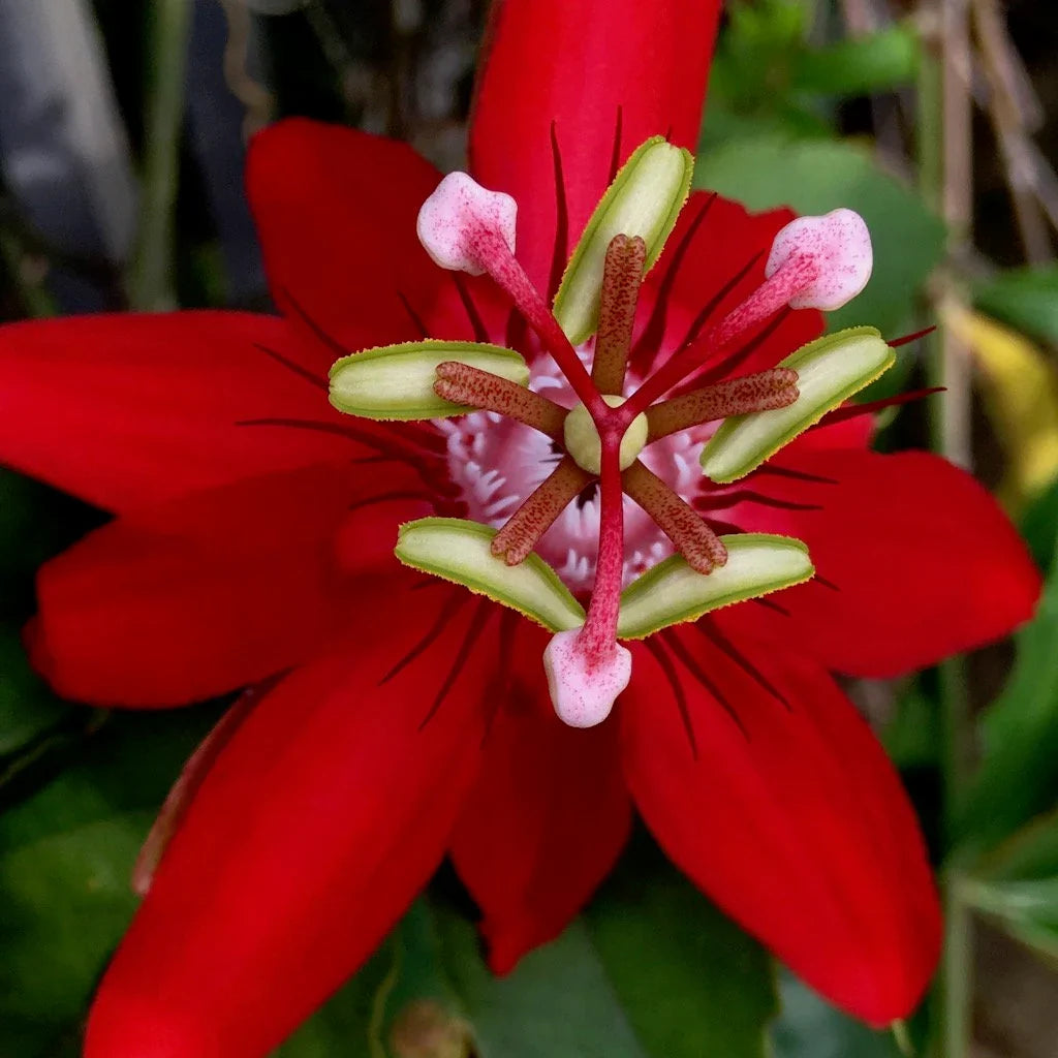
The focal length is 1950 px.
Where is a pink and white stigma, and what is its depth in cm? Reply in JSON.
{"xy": [826, 258], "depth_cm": 13.8}
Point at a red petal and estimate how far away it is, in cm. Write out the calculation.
Pixel: (786, 820)
Endpoints: (656, 643), (920, 995)
Span in pixels = sqrt((920 - 656)^2 + (995 - 643)^2) = 440 px
Actual span ≈ 3.4 cm
Distance from the camera = focal length * actual span / span in pixels = 1950 * 3.4 / 440 = 15.1 cm
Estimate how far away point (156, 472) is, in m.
0.139
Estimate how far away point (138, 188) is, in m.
0.205
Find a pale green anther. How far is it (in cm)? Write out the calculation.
Pixel: (628, 216)
Endpoints: (561, 323), (675, 146)
Span in pixels = sqrt((675 - 561)^2 + (323 - 146)^2) = 211 px
Actual span ≈ 1.5 cm
Distance from the camera = focal length * actual span / span in pixels = 1950 * 1.5 / 211 = 13.9 cm
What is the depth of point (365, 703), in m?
0.144
